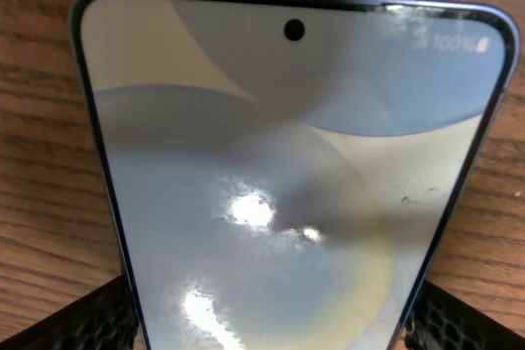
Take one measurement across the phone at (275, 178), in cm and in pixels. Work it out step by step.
True size ≈ 7.5 cm
Edges: (105, 178), (466, 178)
Size in pixels = 466 - 105 = 361 px
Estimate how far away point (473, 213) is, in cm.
8.1
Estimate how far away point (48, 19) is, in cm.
6.0
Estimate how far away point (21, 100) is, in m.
0.067
